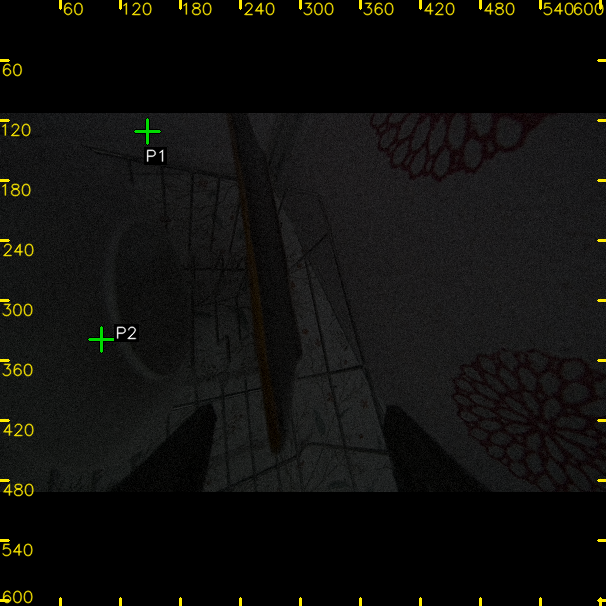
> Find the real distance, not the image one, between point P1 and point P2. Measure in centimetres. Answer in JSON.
{"value_cm": 35.0}
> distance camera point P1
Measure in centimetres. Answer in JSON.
{"value_cm": 31.6}
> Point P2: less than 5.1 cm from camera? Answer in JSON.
{"value": false}
